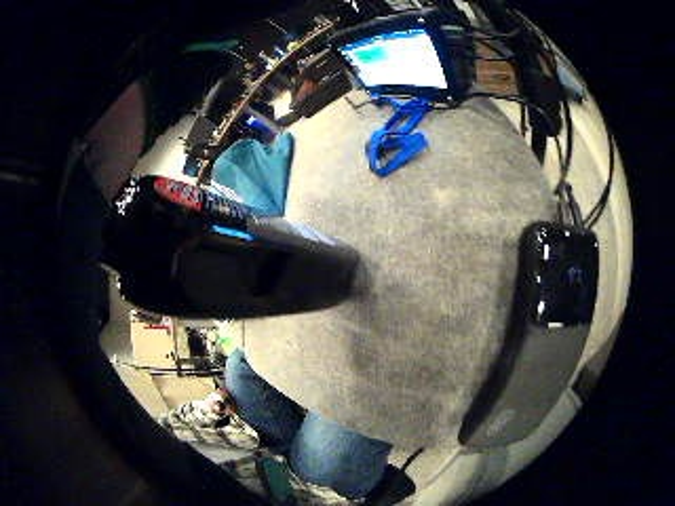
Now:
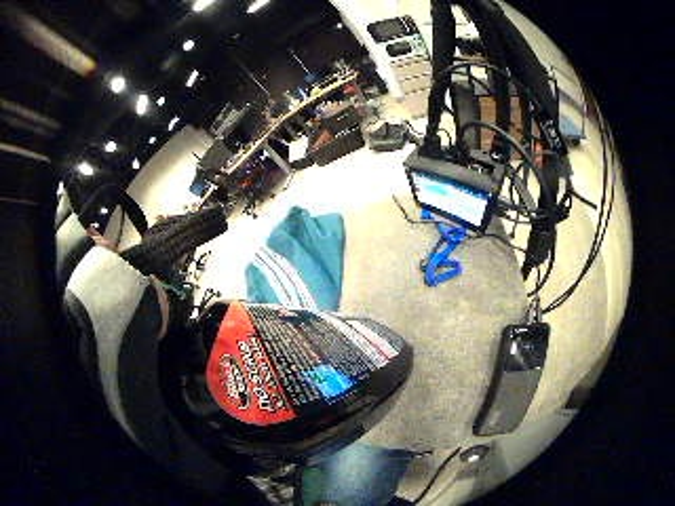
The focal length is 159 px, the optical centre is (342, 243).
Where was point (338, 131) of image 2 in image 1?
[320, 78]
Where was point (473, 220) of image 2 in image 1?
[431, 79]
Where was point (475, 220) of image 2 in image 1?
[434, 78]
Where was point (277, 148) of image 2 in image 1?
[262, 110]
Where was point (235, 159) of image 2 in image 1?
[220, 129]
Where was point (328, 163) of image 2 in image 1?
[315, 112]
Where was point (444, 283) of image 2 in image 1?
[402, 167]
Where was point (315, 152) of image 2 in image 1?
[299, 104]
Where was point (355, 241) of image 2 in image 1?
[303, 155]
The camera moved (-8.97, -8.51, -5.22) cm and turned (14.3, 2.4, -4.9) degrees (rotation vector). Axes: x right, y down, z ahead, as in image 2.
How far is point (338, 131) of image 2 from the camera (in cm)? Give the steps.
In image 1: (320, 78)
Lens distortion: too large to triangulate
Estimated depth ≈ 143.5 cm
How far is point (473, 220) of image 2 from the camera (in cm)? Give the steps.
In image 1: (431, 79)
Lens distortion: too large to triangulate
Estimated depth ≈ 18.3 cm
